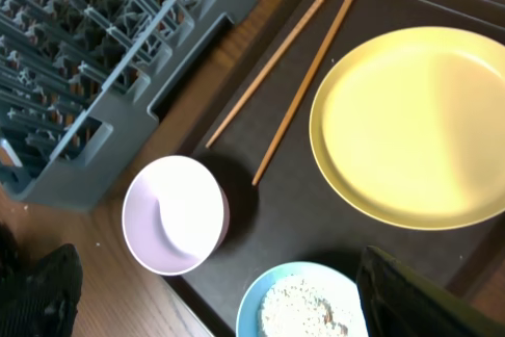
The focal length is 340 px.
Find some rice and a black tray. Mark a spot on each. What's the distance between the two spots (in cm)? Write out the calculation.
Rice: at (299, 316), depth ≈ 30.0 cm
Black tray: at (295, 223), depth ≈ 33.5 cm
Offset in the image plane ≈ 7.6 cm
Depth offset = 33.5 - 30.0 = 3.5 cm
Straight-line distance = √(offset in the image plane² + depth offset²) = √(7.6² + 3.5²) = 8.4 cm
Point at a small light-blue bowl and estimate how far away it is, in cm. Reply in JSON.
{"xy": [318, 273], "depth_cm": 28.9}
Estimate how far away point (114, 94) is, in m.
0.357
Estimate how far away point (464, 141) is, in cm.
28.9
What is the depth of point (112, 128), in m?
0.385
